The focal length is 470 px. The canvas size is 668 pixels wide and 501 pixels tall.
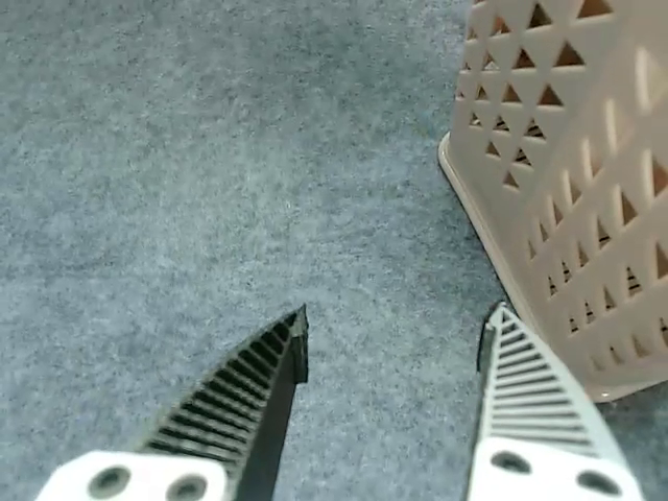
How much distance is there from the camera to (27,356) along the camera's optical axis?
223 millimetres

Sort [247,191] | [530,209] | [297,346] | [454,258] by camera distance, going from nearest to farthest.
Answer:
[297,346]
[530,209]
[454,258]
[247,191]

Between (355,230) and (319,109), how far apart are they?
0.256ft

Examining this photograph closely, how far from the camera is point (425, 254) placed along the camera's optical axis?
0.22m

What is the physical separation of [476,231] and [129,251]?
0.17m

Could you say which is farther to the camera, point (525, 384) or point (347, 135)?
point (347, 135)

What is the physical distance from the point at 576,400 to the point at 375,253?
0.14 m

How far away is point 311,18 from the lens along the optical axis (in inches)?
11.51

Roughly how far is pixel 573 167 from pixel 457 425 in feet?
0.37

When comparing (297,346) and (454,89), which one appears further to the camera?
(454,89)

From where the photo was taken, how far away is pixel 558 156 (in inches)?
5.50

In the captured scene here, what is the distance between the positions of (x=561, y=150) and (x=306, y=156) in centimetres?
14.1

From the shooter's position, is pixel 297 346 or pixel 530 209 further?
pixel 530 209

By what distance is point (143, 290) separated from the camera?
0.756ft

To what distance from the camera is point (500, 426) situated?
84 mm

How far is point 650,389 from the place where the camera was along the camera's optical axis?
0.616 feet

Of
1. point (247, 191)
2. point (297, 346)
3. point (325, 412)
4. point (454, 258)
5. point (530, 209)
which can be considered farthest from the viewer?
point (247, 191)

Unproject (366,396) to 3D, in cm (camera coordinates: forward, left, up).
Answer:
(20.0, -1.4, -6.2)

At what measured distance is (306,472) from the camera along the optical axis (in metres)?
0.19

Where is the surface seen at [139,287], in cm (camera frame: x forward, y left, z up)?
(23.1, 9.5, -1.8)

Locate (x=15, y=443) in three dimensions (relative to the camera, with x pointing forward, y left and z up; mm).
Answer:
(208, 141, -85)

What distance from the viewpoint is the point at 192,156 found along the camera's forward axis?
10.23 inches

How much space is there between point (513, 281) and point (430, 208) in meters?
0.05
